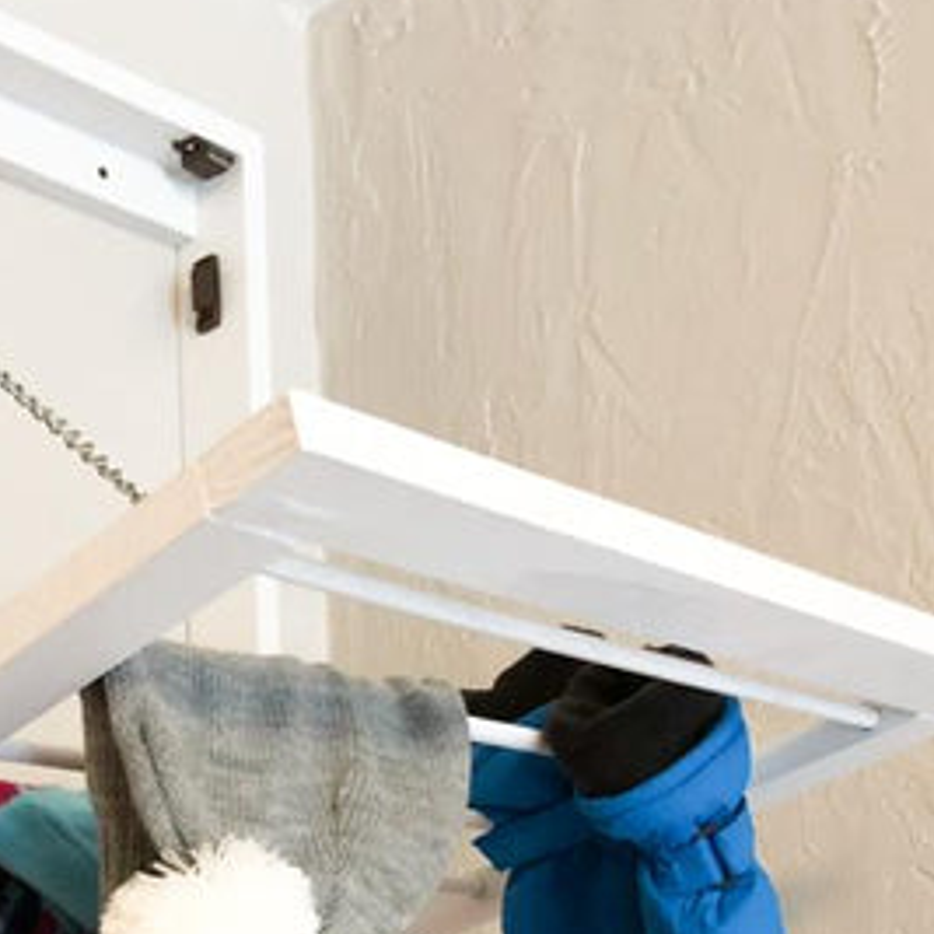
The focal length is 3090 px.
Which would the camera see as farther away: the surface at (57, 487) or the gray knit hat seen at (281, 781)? The surface at (57, 487).
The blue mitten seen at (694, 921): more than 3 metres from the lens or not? No.
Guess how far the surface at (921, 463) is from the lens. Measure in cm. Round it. Approx. 178 centimetres.
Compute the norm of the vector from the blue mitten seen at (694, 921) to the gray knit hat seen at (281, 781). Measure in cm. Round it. Approx. 23 centimetres.
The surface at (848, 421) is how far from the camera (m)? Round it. Approx. 1.83 metres.
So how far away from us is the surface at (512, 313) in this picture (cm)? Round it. Approx. 205 centimetres.
